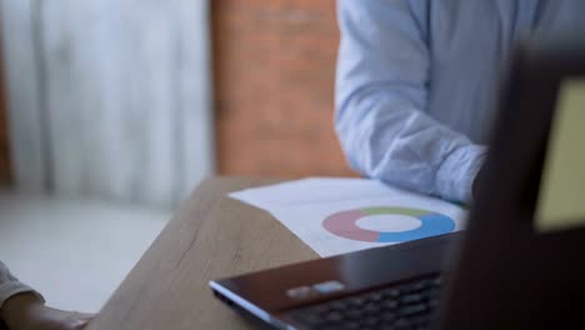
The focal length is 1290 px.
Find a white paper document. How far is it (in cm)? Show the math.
Location: (353, 213)
Opposite edges: (230, 195), (463, 223)
Size in pixels = √((463 - 230)² + (223 - 195)²) = 235 px
Real size ≈ 25.2 cm
Depth = focal length × real size / size in pixels = 1290 × 25.2 / 235 = 138.3 cm
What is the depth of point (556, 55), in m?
0.836
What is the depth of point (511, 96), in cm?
84.8
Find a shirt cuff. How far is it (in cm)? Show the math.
Location: (460, 173)
Opposite edges: (445, 198), (476, 145)
Size in pixels = √((476 - 445)² + (198 - 145)²) = 61 px
Real size ≈ 6.8 cm
Depth = focal length × real size / size in pixels = 1290 × 6.8 / 61 = 143.8 cm
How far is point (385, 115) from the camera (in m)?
1.541
